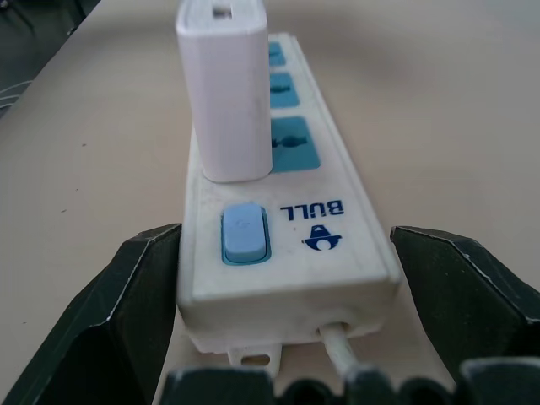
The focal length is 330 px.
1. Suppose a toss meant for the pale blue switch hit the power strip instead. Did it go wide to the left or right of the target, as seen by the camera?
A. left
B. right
B
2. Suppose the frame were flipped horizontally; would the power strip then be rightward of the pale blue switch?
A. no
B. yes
A
